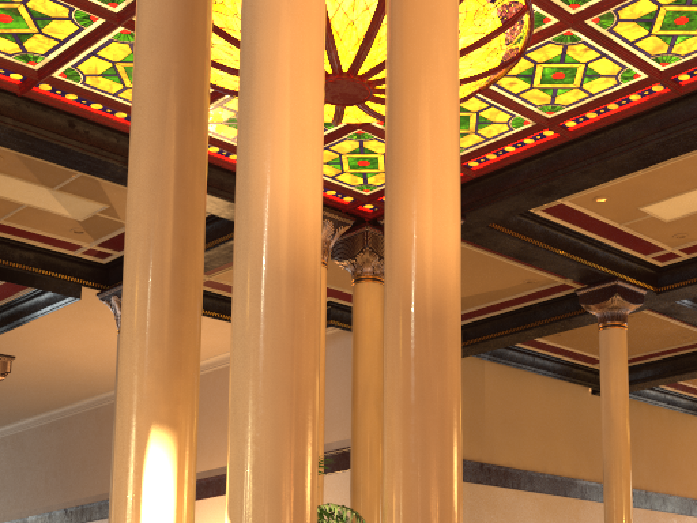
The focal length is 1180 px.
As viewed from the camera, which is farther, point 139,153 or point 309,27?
point 139,153

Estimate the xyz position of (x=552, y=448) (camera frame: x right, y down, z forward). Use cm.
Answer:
(340, 307, 1924)

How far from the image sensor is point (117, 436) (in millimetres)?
5194

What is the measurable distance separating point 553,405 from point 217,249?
312 inches

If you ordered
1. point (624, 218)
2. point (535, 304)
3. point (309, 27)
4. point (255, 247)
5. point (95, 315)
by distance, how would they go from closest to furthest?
1. point (255, 247)
2. point (309, 27)
3. point (624, 218)
4. point (535, 304)
5. point (95, 315)

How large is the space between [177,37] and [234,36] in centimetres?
357

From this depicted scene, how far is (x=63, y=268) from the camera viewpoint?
1495 cm

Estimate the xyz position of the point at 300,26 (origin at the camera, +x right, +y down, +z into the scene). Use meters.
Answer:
(-0.20, -0.94, 5.08)

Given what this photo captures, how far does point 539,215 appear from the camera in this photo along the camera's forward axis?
13499 mm

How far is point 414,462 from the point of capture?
4998 mm

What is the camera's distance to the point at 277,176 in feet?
15.9

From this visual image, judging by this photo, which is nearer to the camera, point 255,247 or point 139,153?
point 255,247

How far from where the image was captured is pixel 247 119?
4.98m

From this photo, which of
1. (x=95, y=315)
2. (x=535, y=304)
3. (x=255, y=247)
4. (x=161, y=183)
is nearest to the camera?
(x=255, y=247)

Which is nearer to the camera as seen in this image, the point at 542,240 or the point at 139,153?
the point at 139,153

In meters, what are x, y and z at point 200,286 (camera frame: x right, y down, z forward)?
(-0.66, 0.12, 5.48)

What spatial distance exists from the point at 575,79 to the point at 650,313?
709 centimetres

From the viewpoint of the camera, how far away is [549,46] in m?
10.1

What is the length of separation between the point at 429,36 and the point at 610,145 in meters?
6.08

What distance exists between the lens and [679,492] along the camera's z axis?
2153 centimetres

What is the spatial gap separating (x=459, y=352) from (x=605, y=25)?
5.25 meters

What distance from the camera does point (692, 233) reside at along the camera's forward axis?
1397cm

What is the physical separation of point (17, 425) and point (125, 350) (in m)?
20.3
